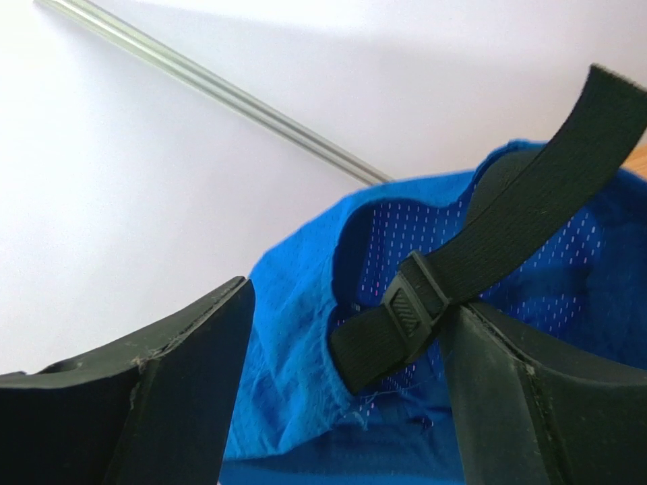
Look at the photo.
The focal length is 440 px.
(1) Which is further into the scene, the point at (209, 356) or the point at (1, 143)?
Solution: the point at (1, 143)
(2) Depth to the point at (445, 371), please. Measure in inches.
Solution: about 4.9in
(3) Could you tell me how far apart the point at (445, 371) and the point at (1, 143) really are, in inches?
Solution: about 33.6in
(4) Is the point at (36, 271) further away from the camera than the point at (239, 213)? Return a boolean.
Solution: false
